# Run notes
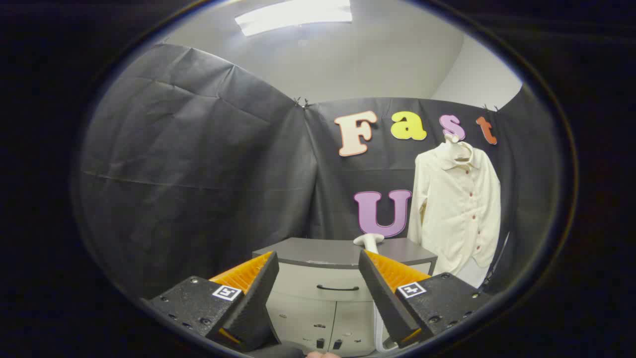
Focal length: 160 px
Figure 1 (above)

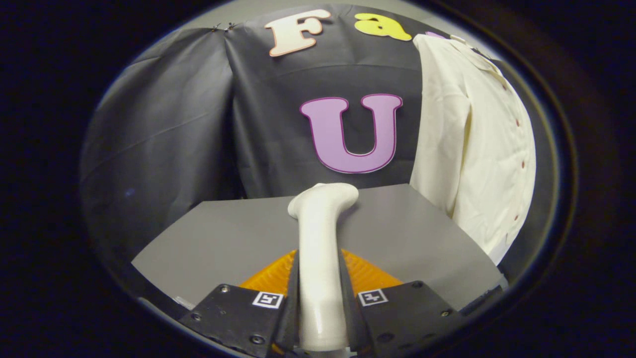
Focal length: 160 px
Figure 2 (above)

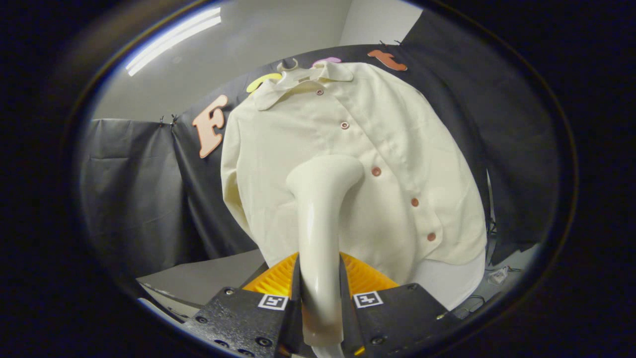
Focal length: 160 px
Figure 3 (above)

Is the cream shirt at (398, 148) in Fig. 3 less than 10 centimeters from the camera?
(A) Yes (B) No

(B) No

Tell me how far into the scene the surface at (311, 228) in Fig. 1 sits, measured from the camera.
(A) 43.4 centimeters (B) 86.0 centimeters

(B) 86.0 centimeters

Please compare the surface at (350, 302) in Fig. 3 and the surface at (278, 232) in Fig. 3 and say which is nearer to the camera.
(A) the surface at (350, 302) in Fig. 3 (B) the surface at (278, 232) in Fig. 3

(A) the surface at (350, 302) in Fig. 3

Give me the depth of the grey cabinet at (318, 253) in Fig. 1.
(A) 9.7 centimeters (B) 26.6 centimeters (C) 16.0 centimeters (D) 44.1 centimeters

(D) 44.1 centimeters

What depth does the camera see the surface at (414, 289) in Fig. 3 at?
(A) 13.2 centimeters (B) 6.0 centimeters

(B) 6.0 centimeters

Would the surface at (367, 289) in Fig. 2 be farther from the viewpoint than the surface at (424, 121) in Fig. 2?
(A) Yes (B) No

(B) No

